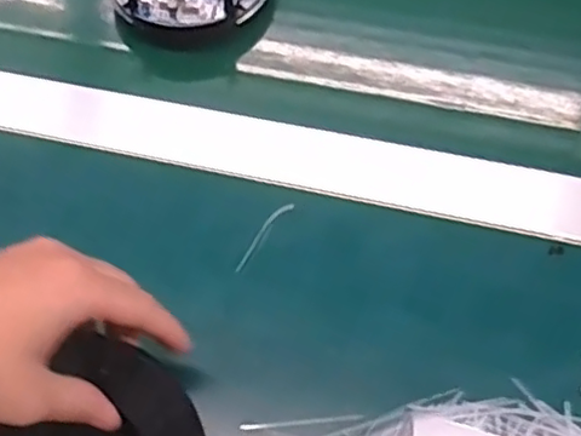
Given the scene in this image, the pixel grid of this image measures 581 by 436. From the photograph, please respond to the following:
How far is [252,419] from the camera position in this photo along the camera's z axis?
1.124ft

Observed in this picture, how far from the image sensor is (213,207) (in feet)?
1.322

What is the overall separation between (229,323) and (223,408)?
0.044 m

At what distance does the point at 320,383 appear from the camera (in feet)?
1.164

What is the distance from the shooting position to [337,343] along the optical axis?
1.201ft

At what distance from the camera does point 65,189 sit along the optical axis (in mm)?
404

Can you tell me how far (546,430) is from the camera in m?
0.343

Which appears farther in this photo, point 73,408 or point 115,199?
point 115,199

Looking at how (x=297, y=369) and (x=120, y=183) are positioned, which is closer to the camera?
(x=297, y=369)

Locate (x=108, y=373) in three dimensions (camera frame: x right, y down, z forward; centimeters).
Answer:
(-7.6, 6.5, 29.4)

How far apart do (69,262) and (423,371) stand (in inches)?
7.14

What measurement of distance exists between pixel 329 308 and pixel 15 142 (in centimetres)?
21.1

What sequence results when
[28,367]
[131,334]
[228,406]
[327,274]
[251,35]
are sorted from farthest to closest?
[251,35], [327,274], [228,406], [131,334], [28,367]

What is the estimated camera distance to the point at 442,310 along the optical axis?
379 mm

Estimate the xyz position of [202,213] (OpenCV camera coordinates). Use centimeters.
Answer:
(-4.8, -0.2, 40.0)

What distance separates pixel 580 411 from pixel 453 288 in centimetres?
8.2

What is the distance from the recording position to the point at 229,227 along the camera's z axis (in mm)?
395

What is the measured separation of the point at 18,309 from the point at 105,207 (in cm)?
14.8

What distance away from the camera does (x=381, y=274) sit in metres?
0.387

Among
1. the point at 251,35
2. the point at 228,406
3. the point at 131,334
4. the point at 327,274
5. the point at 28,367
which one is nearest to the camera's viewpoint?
the point at 28,367

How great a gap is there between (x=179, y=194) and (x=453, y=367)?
0.171 m

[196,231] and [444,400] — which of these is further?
[196,231]

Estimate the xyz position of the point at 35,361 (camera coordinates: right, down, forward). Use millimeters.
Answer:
(-95, 53, 261)
